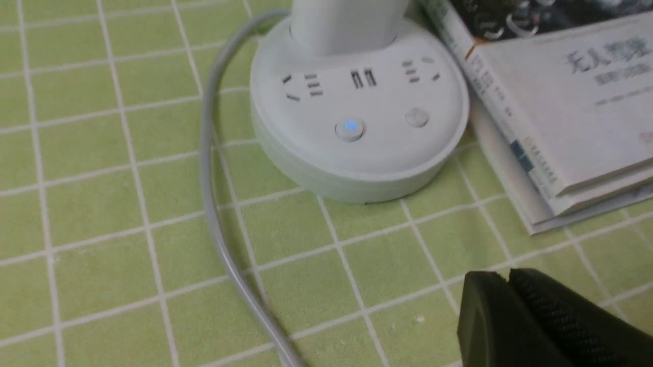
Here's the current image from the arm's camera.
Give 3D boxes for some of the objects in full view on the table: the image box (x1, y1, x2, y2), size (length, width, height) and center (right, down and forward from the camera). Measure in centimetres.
white round power strip: [250, 18, 469, 203], [12.8, 11.0, 3.2], [2.0, -4.3, 27.9] cm

